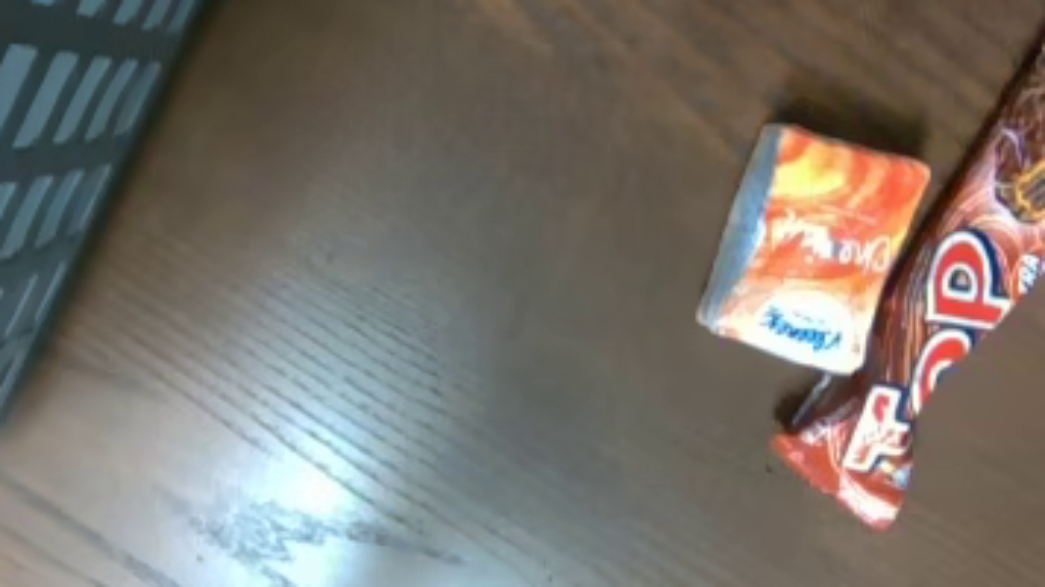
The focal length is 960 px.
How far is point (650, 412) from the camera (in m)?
0.361
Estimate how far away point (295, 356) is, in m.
0.367
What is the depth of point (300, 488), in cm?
37.8
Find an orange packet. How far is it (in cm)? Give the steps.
Pixel: (826, 198)
Edges: (772, 354), (847, 144)
Apparent size = √((847 - 772)² + (354 - 144)²) = 223 px
Actual size ≈ 7.2 cm
Distance = focal length · actual size / apparent size = 960 · 7.2 / 223 = 31.0 cm
